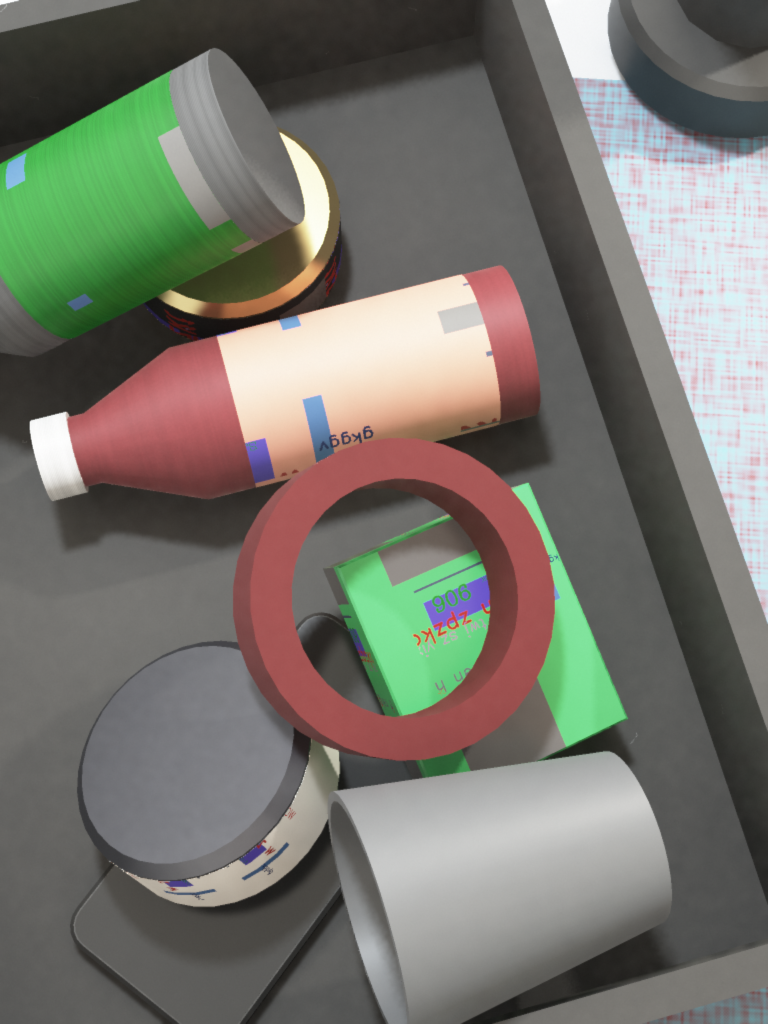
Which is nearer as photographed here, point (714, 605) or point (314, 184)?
point (714, 605)

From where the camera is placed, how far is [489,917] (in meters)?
0.443

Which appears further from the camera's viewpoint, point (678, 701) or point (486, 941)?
point (678, 701)

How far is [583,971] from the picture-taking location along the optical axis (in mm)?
539

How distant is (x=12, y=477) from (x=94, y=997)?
0.193 m

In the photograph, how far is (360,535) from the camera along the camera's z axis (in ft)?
1.924

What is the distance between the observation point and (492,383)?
1.817 feet

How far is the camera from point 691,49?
61.4 centimetres

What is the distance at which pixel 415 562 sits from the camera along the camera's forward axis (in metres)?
0.526

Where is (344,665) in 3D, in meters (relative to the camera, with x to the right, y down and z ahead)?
(-0.014, 0.055, 0.563)

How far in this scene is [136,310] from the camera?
61.4cm

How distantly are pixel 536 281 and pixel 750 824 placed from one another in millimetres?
224

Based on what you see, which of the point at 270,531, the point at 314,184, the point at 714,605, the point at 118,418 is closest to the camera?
the point at 270,531

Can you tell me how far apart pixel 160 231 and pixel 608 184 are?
0.519 feet

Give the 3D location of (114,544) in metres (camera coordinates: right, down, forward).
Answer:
(-0.101, 0.012, 0.585)

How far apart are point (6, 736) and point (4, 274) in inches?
6.51

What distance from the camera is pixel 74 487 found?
0.558 m
